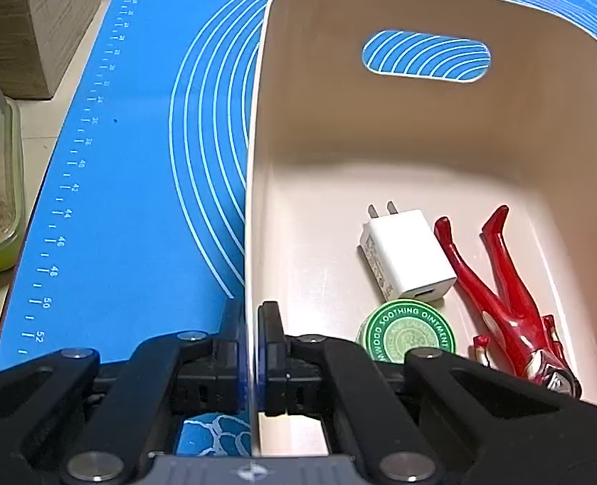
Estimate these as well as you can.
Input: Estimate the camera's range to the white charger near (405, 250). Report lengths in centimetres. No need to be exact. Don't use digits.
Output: twenty-eight centimetres
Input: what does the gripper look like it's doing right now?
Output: gripping or moving the bin by its wall
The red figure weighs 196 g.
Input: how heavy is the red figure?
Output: The red figure weighs 196 g.
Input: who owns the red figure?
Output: can't tell from the photo
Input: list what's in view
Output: beige bin, white charger, green round tin, red toy figure, blue mat, black gripper
